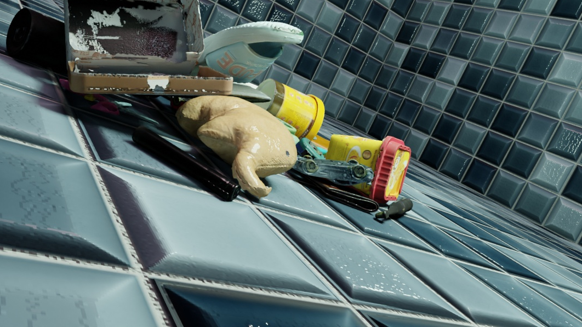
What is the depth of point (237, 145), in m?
0.584
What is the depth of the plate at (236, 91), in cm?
76.4
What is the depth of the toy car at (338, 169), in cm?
74.7
